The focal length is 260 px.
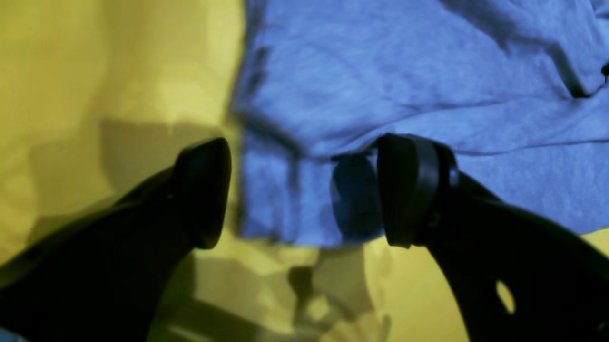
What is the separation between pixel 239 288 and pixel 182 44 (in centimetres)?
11.2

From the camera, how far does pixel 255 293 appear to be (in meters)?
0.115

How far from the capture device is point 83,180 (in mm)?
101

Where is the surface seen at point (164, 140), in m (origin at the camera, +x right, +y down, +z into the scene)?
(-0.062, -0.014, 0.110)

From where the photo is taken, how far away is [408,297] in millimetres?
136

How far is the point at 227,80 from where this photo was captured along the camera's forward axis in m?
0.119

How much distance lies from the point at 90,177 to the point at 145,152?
0.073ft

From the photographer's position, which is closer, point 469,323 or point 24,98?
point 469,323

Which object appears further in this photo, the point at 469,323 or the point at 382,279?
the point at 382,279

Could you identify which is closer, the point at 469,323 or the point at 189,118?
the point at 469,323

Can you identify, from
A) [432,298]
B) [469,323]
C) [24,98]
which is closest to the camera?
[469,323]

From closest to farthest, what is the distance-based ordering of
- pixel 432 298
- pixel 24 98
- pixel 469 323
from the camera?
pixel 469 323
pixel 24 98
pixel 432 298

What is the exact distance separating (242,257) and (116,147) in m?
0.069

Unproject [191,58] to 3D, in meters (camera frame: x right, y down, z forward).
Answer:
(-0.053, -0.052, 0.116)

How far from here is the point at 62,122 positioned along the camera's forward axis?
0.100 metres

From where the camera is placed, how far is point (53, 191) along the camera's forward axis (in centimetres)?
9.8

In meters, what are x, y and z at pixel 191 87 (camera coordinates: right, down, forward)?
(-0.052, -0.039, 0.115)

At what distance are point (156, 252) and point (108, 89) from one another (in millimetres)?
80

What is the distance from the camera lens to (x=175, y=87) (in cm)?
11.3

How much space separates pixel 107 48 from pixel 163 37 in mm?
23

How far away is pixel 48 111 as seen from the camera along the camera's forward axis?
0.324 ft

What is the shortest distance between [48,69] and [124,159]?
4.5 centimetres

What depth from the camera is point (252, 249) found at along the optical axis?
0.380 ft
